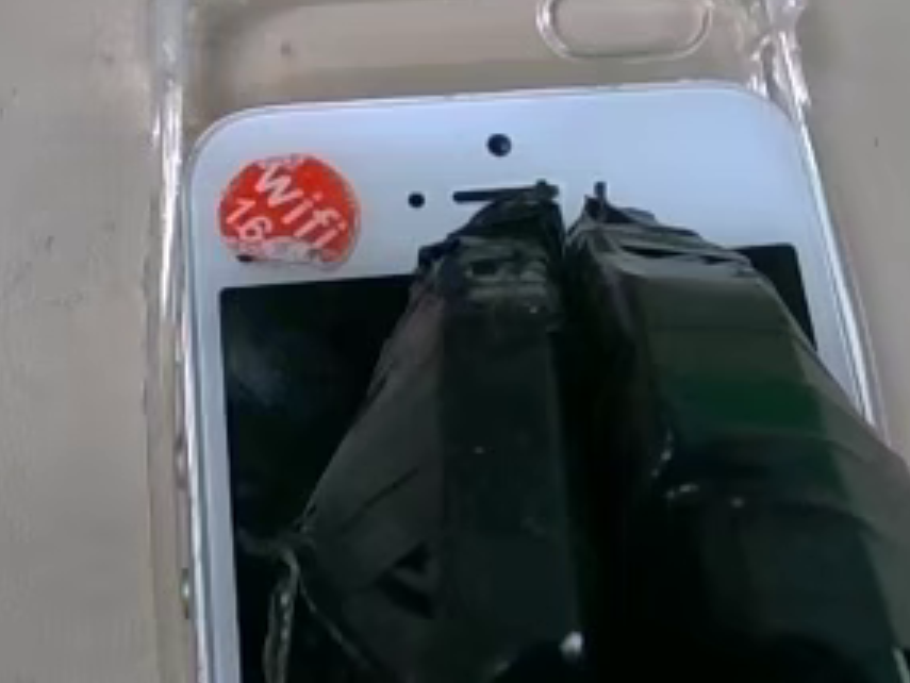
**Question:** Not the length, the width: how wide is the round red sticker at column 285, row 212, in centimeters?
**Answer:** Probably around 1.1 centimeters.

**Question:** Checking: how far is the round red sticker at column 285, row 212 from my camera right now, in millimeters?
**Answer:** It's roughly 103 millimeters from the lens.

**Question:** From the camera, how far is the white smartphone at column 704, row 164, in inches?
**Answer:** 4.3 inches.

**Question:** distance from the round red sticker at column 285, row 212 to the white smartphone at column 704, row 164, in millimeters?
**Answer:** Straight line: 36 millimeters.

